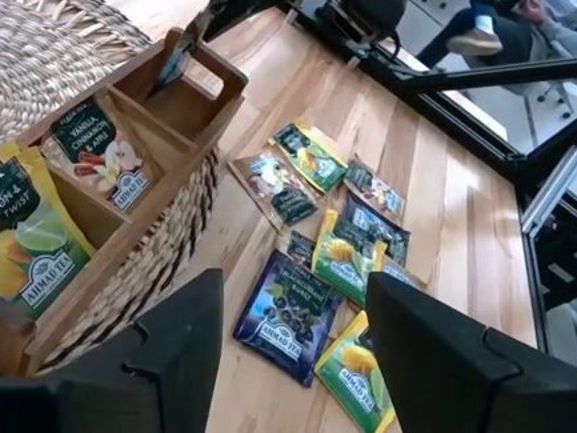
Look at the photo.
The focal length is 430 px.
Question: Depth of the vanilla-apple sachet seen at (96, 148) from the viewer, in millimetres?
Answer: Close to 251 millimetres.

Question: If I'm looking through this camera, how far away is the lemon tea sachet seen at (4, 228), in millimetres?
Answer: 190 millimetres.

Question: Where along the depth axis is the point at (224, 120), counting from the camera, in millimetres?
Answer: Close to 310 millimetres.

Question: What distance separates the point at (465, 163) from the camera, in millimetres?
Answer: Estimated at 619 millimetres.

